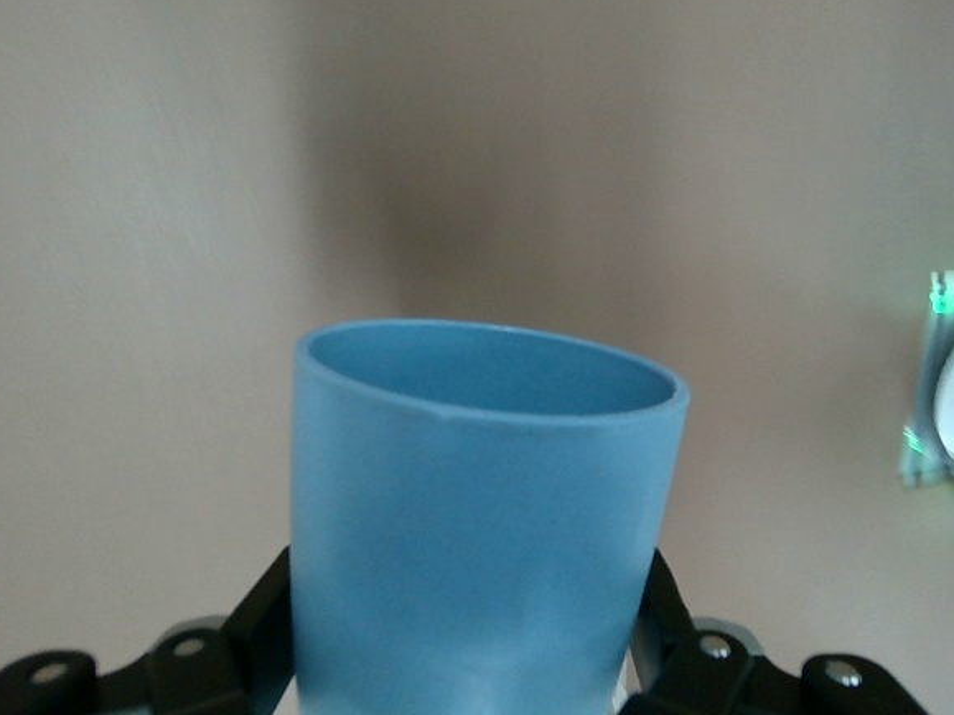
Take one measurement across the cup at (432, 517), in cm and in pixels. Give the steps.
Physical size ≈ 7.1 cm
Opposite edges: (293, 516), (660, 521)
Size in pixels = √((660 - 293)² + (521 - 516)²) = 367 px
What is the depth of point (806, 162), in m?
0.394
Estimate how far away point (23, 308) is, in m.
0.276
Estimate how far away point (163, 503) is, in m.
0.309
